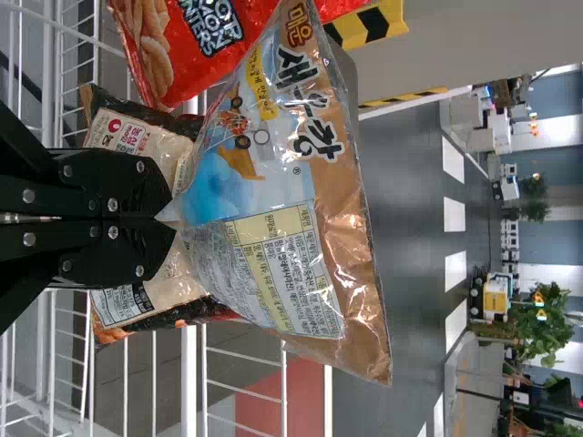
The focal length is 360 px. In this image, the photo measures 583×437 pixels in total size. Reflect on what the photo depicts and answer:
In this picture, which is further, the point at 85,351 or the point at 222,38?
the point at 85,351

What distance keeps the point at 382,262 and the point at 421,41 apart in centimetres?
244.9

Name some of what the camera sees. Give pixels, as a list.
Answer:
- blue bag [265, 208]

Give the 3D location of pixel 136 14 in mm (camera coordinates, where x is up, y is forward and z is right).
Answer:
(133, 233, -104)

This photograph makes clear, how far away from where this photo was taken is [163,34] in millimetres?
231

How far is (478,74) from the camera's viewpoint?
1.661 meters

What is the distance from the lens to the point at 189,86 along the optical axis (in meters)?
0.247

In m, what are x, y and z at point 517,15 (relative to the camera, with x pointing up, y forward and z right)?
(0.702, 1.239, 0.775)

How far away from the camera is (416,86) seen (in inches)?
71.89

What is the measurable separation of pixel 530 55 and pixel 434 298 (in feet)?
12.520

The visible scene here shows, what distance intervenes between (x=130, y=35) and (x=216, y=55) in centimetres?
6.6

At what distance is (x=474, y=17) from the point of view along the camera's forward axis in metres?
1.257

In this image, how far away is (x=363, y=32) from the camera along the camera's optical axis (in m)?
1.350

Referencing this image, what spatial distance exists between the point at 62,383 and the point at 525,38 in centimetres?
174.5

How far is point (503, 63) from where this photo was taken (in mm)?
1562

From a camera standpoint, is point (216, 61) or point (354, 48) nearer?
point (216, 61)

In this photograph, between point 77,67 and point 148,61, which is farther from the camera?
point 77,67

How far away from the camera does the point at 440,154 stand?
4900mm
